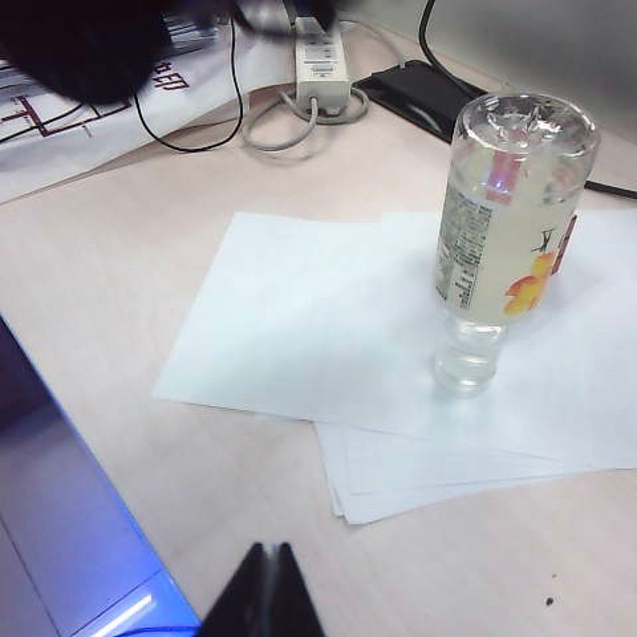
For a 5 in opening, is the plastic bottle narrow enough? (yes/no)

yes

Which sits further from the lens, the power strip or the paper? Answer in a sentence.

It would be the power strip.

